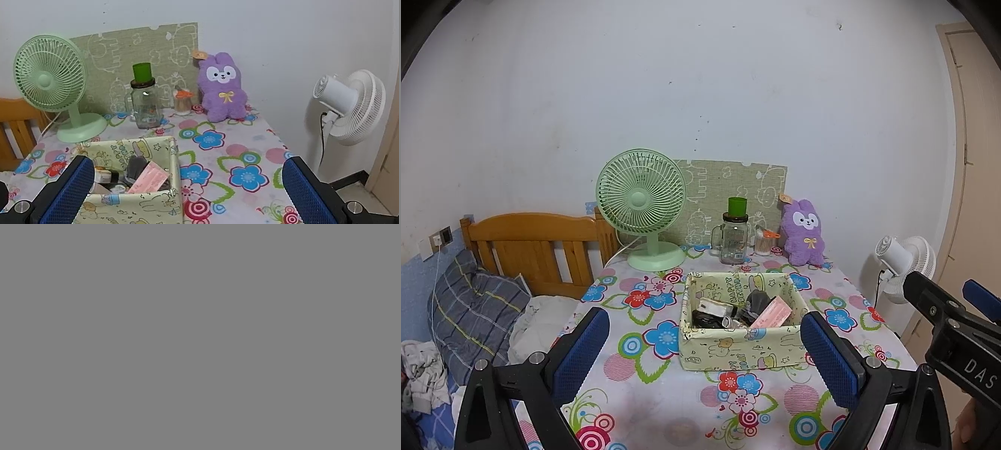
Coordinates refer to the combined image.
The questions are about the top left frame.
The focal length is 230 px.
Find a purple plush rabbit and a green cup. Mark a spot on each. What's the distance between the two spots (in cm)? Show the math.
Purple plush rabbit: at (223, 88), depth ≈ 67.1 cm
Green cup: at (142, 72), depth ≈ 62.5 cm
Gap across the image ≈ 23.4 cm
Depth gap = 67.1 − 62.5 = 4.6 cm
Distance = √(gap across the image² + depth gap²) = √(23.4² + 4.6²) = 23.8 cm
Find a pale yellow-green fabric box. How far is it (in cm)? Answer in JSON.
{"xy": [130, 213], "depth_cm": 30.3}
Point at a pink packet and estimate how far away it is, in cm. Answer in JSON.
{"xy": [150, 179], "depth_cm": 36.1}
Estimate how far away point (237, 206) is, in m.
0.367
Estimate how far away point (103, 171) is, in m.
0.360
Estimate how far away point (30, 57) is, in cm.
47.9
